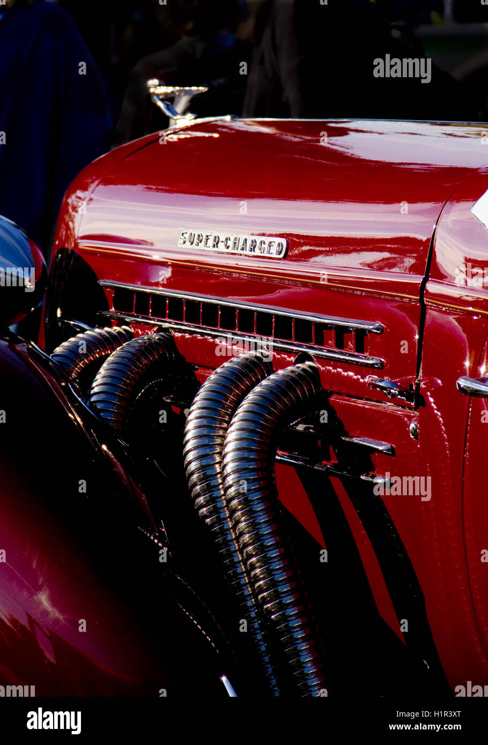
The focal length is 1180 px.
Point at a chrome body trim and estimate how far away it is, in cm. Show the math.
Position in the image: (252, 340)
Edges: (102, 313), (384, 364)
Size in pixels = √((384 - 102)² + (364 - 313)²) = 287 px
Physical size ≈ 56.1 cm
Depth = focal length × physical size / size in pixels = 1180 × 56.1 / 287 = 230.7 cm
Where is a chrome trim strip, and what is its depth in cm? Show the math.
Position in the image: (248, 306)
Edges: (98, 282), (382, 328)
Size in pixels = √((382 - 98)² + (328 - 282)²) = 288 px
Physical size ≈ 53.5 cm
Depth = focal length × physical size / size in pixels = 1180 × 53.5 / 288 = 219.2 cm
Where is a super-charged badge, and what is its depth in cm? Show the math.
Position in the image: (235, 244)
Edges: (178, 238), (287, 248)
Size in pixels = √((287 - 178)² + (248 - 238)²) = 109 px
Physical size ≈ 21.8 cm
Depth = focal length × physical size / size in pixels = 1180 × 21.8 / 109 = 236.0 cm
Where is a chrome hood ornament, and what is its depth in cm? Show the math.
Position in the image: (178, 101)
Edges: (147, 86), (196, 116)
Size in pixels = √((196 - 147)² + (116 - 86)²) = 57 px
Physical size ≈ 14.2 cm
Depth = focal length × physical size / size in pixels = 1180 × 14.2 / 57 = 294.0 cm
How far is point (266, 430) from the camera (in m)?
2.15
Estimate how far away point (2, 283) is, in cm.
216.6
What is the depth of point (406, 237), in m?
2.10
